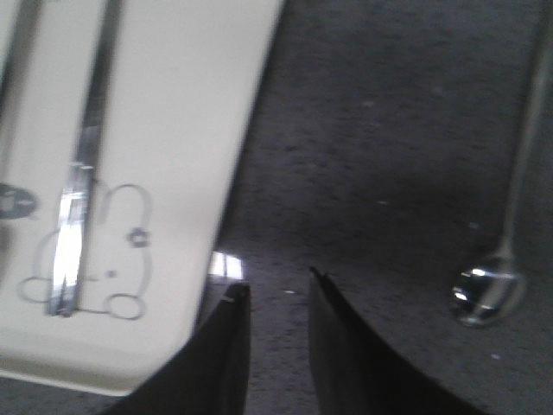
- Lateral offset, tool tip to the spoon near (490,287), in m?
= right: 0.116
- How far ahead of your fingertips is the spoon near (490,287), counting only the way the gripper faces, in m? Leave out the unit.
= 0.108
